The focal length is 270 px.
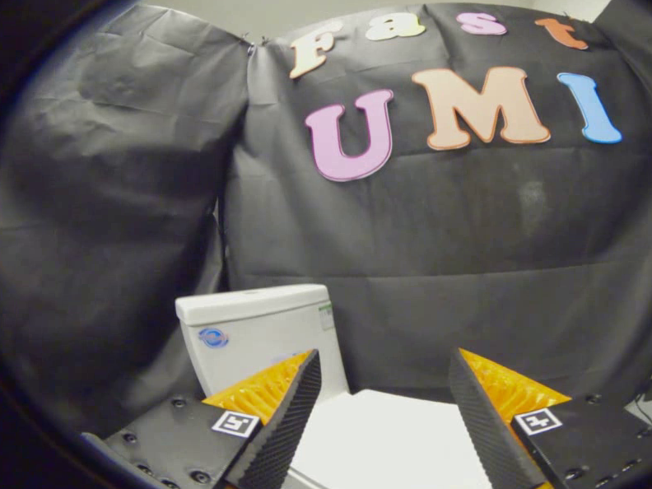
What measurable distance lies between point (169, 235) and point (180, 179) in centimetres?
19.4

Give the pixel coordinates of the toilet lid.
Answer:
[384, 460]

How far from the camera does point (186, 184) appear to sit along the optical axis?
0.751m

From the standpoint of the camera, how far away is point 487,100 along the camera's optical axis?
518mm

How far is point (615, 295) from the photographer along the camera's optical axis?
374mm

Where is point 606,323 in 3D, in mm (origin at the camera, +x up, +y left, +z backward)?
(-242, -710, -382)

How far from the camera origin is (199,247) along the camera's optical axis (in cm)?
80.6

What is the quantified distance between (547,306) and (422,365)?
37.8cm

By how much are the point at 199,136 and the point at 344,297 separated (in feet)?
2.490

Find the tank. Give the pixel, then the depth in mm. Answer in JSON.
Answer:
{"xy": [253, 331], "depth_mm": 418}

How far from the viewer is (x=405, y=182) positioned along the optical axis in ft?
2.168

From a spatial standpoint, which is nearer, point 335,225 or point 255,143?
point 335,225

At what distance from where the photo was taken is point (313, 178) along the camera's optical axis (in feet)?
2.643

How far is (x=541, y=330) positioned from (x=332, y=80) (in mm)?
1078

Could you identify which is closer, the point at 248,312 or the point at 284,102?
the point at 248,312

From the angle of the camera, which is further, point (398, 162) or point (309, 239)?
point (309, 239)

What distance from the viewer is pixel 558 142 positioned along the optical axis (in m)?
0.438

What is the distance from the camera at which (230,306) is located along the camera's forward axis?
1.320 feet

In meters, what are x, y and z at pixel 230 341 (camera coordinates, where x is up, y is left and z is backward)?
(-0.171, 0.160, -0.389)

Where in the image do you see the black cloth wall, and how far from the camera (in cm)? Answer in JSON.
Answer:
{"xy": [483, 275], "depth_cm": 56.3}
